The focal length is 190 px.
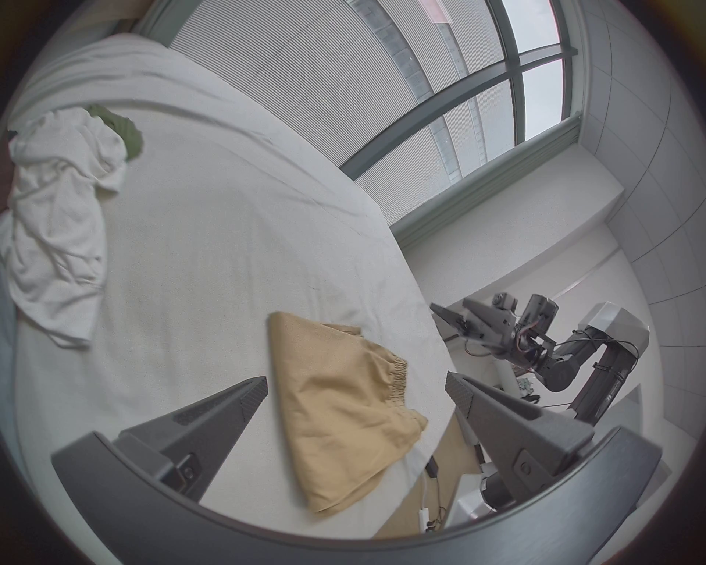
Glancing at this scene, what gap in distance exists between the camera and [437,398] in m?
0.553

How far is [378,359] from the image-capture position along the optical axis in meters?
0.332

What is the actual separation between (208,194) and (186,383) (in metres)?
0.280

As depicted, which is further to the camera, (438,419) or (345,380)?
(438,419)

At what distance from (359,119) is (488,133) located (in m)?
1.102

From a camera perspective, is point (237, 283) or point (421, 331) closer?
point (237, 283)

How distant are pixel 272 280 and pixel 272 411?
0.187 metres

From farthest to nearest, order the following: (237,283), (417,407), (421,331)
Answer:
(421,331) > (417,407) > (237,283)

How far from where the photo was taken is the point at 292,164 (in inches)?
21.78

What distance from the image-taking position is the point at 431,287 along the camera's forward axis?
6.137ft

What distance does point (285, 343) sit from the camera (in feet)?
0.741

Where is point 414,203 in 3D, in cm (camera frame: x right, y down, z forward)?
(58.7, -73.7, 166.1)

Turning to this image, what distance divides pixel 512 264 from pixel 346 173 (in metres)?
1.662

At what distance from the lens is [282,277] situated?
30.9cm

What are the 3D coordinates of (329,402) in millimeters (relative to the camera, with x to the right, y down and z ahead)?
(-28, 148, 211)

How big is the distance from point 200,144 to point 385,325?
60.4cm

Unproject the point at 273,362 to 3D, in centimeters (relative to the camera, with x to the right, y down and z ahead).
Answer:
(-10.1, 10.3, 22.6)

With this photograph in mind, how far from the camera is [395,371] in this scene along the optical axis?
0.332m

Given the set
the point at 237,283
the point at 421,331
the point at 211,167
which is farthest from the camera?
the point at 421,331

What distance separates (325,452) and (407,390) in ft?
1.050

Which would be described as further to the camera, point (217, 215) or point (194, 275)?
point (217, 215)

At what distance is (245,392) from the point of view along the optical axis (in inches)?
2.84

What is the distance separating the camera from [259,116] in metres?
0.544
